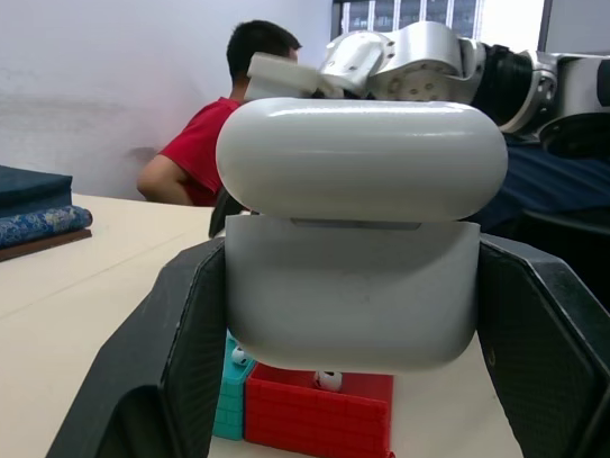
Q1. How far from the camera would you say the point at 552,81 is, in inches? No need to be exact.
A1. 13 in

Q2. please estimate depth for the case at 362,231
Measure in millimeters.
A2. 85 mm

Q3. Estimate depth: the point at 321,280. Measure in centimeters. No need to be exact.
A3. 9 cm

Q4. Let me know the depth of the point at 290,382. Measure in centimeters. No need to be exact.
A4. 28 cm

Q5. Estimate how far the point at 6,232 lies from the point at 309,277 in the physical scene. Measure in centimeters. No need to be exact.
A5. 57 cm

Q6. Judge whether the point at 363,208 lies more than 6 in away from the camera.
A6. No

